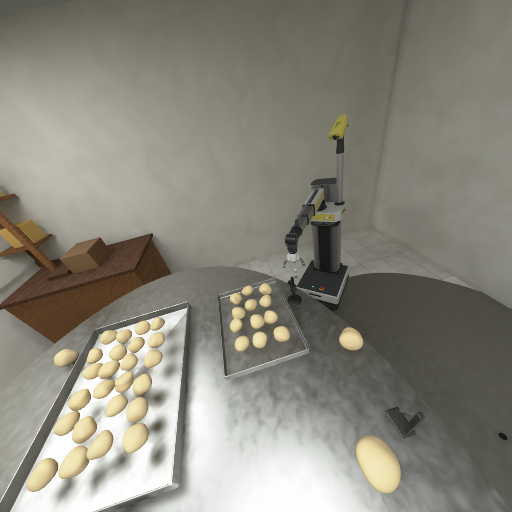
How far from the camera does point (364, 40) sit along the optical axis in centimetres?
206.4

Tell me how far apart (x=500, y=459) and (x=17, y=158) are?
178.89 inches

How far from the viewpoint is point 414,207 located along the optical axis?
8.321 ft

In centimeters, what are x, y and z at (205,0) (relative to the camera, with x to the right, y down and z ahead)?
(-43.6, -220.8, 168.9)

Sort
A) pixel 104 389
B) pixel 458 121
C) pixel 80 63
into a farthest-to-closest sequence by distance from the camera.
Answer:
1. pixel 458 121
2. pixel 80 63
3. pixel 104 389

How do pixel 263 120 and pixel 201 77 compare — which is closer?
pixel 201 77

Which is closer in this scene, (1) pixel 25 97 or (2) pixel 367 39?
(1) pixel 25 97

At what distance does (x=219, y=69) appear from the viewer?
194.2cm

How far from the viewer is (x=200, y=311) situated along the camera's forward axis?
1480 millimetres

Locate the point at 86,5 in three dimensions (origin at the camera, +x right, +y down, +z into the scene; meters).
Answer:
(-1.363, -2.014, 1.571)

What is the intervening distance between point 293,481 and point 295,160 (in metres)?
2.815

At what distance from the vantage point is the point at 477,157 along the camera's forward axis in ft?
5.880

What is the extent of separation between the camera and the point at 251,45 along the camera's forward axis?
6.233ft

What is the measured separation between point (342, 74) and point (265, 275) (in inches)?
95.26

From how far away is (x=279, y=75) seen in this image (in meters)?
2.068

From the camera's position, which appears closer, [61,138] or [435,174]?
[61,138]

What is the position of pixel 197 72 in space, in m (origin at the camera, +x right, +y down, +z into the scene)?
(-0.575, -1.802, 1.919)

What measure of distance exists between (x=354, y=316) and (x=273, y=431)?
63.67 inches

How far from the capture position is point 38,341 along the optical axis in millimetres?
2304

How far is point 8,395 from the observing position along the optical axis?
4.023 feet

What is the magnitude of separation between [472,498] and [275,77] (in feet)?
10.069

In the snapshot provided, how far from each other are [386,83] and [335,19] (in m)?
0.906

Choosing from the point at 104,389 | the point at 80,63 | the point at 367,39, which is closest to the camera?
the point at 104,389
